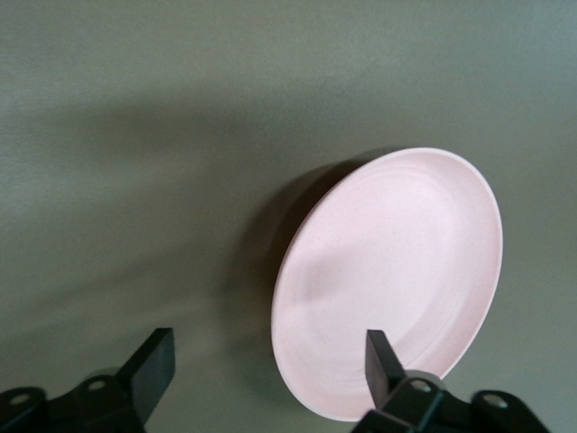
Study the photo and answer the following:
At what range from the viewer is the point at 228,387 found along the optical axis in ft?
0.770

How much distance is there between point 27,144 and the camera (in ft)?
0.527

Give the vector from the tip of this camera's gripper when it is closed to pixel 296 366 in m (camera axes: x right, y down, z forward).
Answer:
(0.014, 0.034, 0.066)

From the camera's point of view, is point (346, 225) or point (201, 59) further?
point (346, 225)

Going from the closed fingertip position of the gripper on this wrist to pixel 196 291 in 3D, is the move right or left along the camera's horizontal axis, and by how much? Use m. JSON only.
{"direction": "left", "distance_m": 0.047}

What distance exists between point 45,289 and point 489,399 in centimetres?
19.9

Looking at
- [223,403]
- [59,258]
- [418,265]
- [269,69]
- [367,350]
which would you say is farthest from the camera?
[418,265]

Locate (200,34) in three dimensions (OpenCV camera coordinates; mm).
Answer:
(-47, -97, 181)

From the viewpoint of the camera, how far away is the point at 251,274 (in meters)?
0.224

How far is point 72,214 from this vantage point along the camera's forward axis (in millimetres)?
174

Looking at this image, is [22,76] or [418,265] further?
[418,265]

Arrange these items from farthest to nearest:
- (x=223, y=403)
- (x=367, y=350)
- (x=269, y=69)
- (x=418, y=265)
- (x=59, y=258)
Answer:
(x=418, y=265), (x=223, y=403), (x=269, y=69), (x=59, y=258), (x=367, y=350)

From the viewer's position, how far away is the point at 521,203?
325 millimetres

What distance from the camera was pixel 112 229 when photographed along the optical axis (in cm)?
18.4

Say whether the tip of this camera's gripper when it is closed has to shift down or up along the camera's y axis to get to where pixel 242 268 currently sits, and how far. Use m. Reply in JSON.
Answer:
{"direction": "up", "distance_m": 0.032}

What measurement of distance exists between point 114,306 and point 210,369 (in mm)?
75

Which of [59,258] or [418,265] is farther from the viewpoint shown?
[418,265]

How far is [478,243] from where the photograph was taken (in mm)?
281

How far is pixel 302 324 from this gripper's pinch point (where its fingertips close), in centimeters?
7.6

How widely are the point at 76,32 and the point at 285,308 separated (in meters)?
0.182

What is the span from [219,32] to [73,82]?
76 millimetres

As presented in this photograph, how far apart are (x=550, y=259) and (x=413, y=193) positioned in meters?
0.223

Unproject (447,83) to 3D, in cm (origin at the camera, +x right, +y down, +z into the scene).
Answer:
(11.6, -10.2, 25.7)

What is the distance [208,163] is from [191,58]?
0.182 ft

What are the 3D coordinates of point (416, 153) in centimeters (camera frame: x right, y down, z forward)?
(8.2, -4.4, 22.8)

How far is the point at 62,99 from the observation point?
16.3cm

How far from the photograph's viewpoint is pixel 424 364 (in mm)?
289
